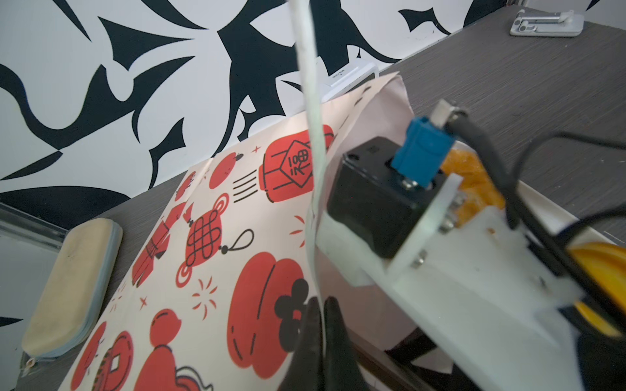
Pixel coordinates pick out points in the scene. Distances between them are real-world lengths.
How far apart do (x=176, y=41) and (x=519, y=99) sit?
575mm

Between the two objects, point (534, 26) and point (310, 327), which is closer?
point (310, 327)

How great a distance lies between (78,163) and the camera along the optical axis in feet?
1.318

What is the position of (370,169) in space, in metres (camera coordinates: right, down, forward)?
(0.018, -0.006, 0.081)

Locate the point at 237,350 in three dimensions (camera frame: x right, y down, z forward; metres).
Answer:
(-0.045, 0.082, 0.118)

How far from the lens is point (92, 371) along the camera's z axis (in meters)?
0.182

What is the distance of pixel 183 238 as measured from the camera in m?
0.193

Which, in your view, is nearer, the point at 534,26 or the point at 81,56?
the point at 81,56

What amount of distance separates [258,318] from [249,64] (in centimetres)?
42.4

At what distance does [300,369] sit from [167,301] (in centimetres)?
15.6

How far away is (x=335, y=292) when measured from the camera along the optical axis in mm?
223

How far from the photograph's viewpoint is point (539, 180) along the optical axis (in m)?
0.287

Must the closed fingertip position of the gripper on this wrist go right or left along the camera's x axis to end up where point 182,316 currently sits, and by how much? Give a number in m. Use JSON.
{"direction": "left", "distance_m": 0.093}

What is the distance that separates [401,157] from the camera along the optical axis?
3.26 inches

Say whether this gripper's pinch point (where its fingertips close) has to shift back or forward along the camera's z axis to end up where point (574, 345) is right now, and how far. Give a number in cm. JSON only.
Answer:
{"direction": "back", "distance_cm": 2.5}

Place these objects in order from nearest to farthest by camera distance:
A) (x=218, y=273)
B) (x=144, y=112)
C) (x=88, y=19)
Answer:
(x=218, y=273) < (x=88, y=19) < (x=144, y=112)

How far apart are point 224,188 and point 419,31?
572 mm

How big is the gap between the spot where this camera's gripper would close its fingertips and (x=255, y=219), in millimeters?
79

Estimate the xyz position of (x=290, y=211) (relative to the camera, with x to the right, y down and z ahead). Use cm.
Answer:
(-2.0, 1.5, 14.2)

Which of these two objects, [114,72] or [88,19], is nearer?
[88,19]

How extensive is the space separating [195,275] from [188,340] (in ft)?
0.122

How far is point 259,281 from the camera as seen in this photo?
13.0cm

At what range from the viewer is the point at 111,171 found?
43.4 cm

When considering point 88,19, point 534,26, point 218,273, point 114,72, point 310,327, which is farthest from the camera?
point 534,26

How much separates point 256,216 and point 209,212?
0.201 feet

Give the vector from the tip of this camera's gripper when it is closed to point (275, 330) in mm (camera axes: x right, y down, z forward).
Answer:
(-23, 19, 19)

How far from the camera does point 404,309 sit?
76mm
